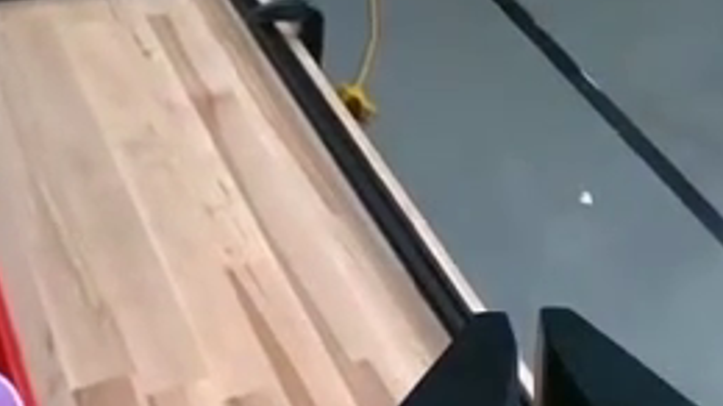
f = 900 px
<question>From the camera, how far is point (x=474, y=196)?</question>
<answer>Depth: 208 centimetres.</answer>
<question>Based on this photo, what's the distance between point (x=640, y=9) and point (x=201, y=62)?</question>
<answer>I'd say 223 centimetres.</answer>
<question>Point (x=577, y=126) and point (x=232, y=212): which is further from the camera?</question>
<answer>Point (x=577, y=126) is further.</answer>
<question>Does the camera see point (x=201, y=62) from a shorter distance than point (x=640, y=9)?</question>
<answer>Yep</answer>
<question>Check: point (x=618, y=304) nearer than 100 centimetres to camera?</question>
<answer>Nope</answer>
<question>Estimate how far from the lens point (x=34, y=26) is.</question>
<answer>Around 90 centimetres.</answer>
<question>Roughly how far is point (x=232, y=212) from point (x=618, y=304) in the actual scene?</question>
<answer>I get 134 centimetres.</answer>
